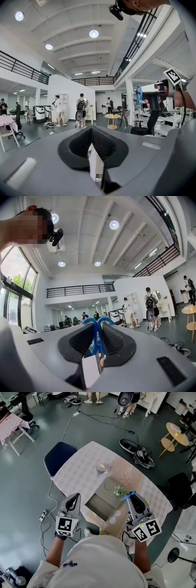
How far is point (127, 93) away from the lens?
2.95 m

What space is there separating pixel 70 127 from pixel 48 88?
369.2 centimetres

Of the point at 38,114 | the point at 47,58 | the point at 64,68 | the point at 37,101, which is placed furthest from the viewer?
the point at 64,68

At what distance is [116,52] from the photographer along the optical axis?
376.6 centimetres

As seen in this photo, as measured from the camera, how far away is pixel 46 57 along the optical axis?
324.4 centimetres

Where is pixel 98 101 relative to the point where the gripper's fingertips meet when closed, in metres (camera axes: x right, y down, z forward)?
(0.027, 0.284, 5.835)

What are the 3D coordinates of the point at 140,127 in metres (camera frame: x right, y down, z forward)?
(1.124, 0.769, 1.287)

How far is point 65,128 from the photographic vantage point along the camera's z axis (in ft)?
7.54

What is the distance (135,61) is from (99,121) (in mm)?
3666

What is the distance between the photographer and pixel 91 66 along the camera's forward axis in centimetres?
723.8

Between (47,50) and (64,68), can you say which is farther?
(64,68)

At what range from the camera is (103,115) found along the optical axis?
5.38 metres

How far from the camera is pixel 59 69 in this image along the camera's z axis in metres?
5.23

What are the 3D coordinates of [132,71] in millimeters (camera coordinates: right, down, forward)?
(1496, -1109, 2158)

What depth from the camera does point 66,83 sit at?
3.79 meters

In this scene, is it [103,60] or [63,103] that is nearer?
[63,103]

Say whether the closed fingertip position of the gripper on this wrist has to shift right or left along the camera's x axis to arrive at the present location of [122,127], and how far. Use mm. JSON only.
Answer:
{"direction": "right", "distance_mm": 1186}

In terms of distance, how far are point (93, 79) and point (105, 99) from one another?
2.31m

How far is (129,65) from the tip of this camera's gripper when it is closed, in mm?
2913

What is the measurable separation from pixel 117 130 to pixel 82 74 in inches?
340.15

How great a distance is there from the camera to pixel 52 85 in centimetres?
373.7

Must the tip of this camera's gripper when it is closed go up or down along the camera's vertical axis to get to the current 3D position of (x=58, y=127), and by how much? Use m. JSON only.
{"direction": "down", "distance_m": 1.444}

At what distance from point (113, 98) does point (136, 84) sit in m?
2.54

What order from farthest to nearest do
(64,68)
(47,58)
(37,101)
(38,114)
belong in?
(64,68) → (47,58) → (37,101) → (38,114)

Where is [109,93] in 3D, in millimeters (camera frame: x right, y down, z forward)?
(1181, -457, 6014)

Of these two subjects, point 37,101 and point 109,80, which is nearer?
point 37,101

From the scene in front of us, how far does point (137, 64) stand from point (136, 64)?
7.4 centimetres
